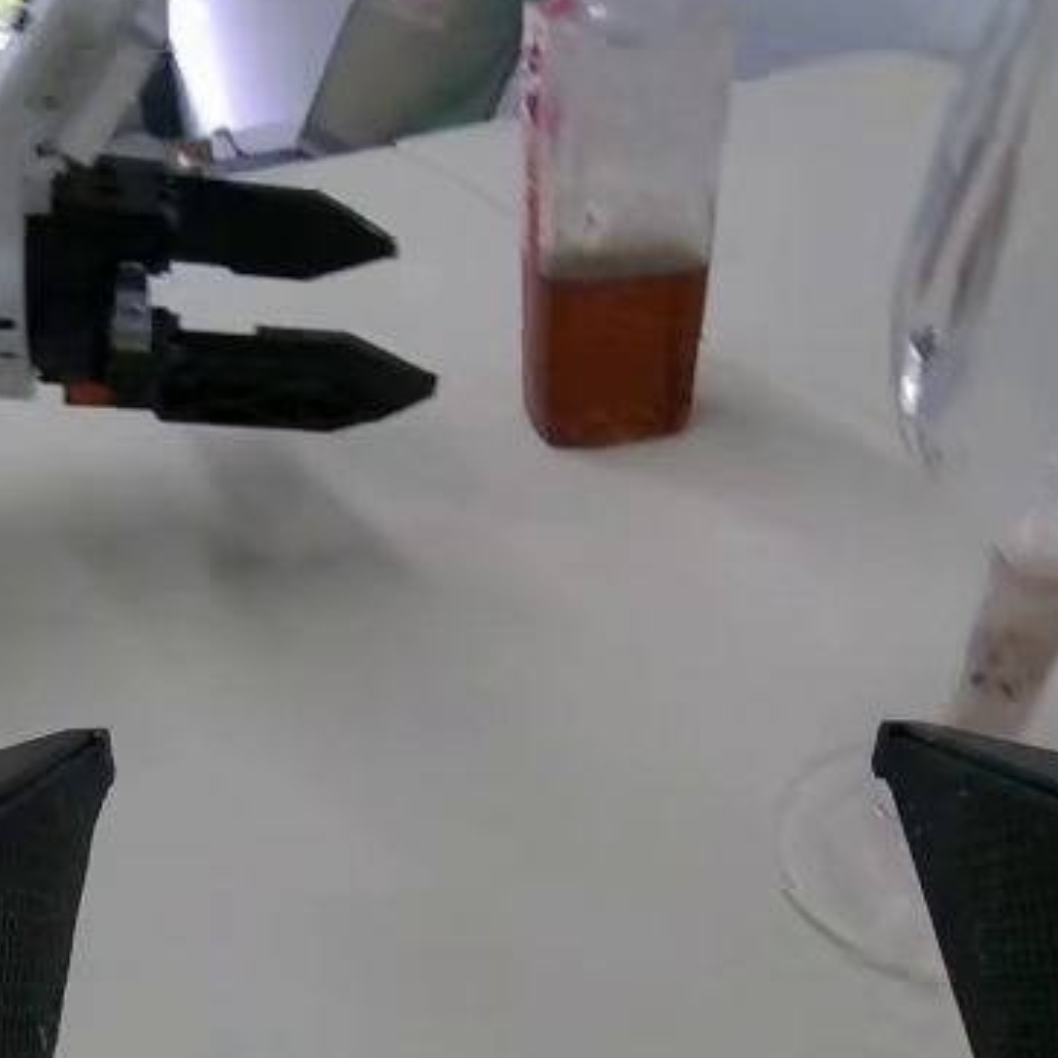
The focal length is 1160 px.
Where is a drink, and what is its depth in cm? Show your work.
Location: (613, 342)
Edges: (526, 357), (695, 357)
Size in the image = 695 - 526 = 169 px
Real size ~ 5.6 cm
Distance from the camera = focal length * real size / size in the image = 1160 * 5.6 / 169 = 38.4 cm
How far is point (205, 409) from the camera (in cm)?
31.1
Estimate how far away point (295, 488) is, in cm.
37.9
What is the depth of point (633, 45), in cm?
32.6
